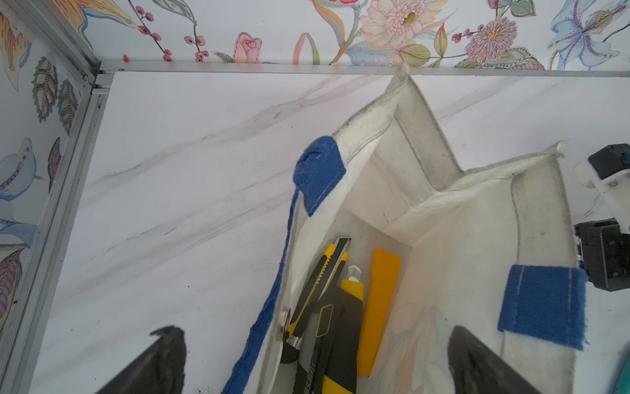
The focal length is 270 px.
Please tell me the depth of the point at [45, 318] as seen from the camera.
approximately 31.5 cm

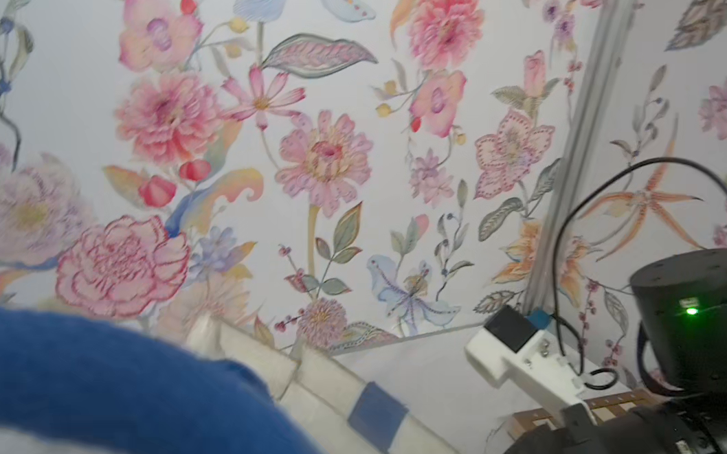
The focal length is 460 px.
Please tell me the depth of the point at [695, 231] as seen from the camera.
approximately 71.8 cm

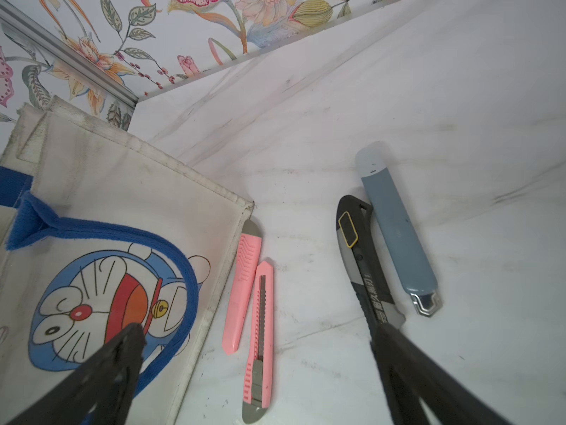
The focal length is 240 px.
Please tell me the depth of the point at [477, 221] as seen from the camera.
approximately 23.4 cm

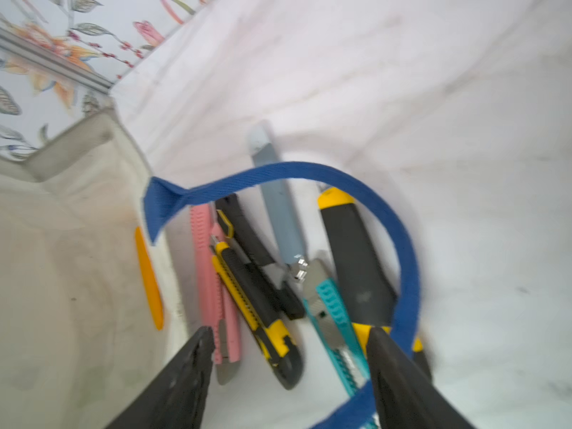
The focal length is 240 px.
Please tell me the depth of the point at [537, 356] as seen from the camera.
approximately 13.3 cm

